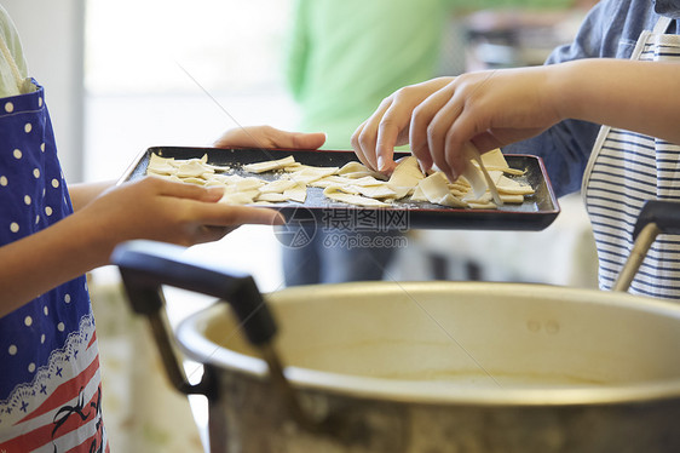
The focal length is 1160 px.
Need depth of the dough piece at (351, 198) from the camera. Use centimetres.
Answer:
approximately 92.2 centimeters
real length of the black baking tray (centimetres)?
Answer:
approximately 33.0 centimeters
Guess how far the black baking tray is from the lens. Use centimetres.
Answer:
approximately 90.2 centimeters
